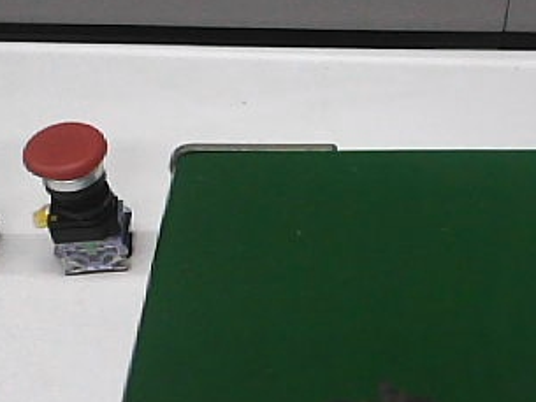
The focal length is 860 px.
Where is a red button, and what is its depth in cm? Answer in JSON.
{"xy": [67, 150], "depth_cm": 40.8}
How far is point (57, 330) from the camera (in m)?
0.430
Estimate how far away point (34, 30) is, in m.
0.597
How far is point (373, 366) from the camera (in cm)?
33.3
